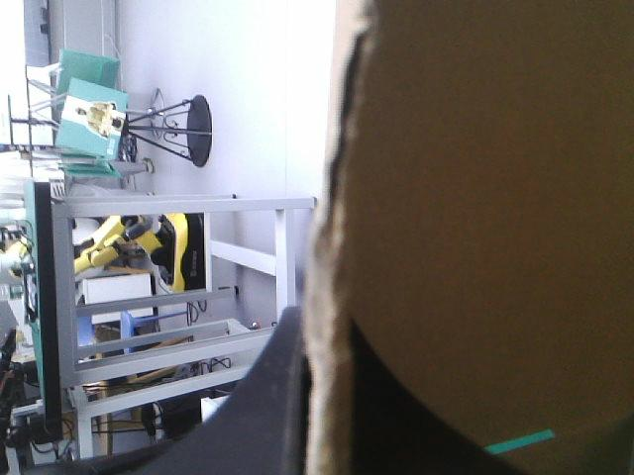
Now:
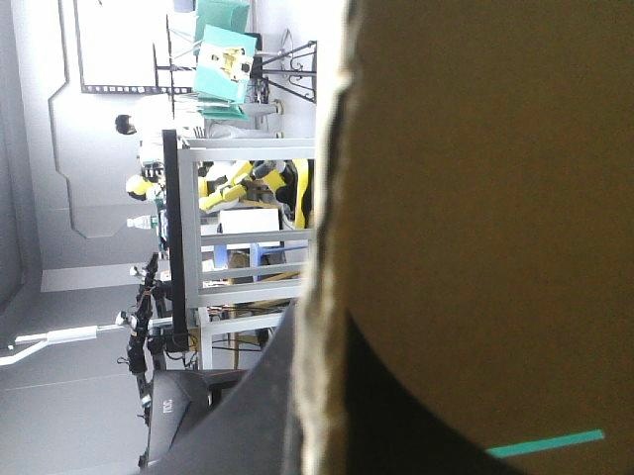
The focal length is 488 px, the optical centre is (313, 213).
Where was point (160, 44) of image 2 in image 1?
[17, 95]
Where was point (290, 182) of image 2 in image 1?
[167, 243]
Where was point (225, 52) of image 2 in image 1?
[93, 107]
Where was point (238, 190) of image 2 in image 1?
[109, 253]
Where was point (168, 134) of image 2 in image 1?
[41, 186]
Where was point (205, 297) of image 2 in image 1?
[81, 373]
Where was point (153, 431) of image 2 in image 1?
out of view
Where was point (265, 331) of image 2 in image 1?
[150, 405]
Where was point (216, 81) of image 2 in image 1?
[83, 136]
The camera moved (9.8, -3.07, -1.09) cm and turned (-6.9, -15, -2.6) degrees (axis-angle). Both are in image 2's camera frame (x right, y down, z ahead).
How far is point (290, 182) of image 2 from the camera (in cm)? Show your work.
Same point in image 1: (167, 243)
Lens distortion: small
With the camera's turn undone = (167, 243) rotated by (6.9, 15, 2.6) degrees = (299, 180)
Parallax in x = 299 - 290 = 9 px, too small to triangulate
Estimated depth: about 481.1 cm
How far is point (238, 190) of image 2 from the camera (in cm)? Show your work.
Same point in image 1: (109, 253)
Lens distortion: small
With the camera's turn undone = (109, 253) rotated by (6.9, 15, 2.6) degrees = (247, 187)
Parallax in x = 247 - 238 = 9 px, too small to triangulate
Estimated depth: about 456.9 cm
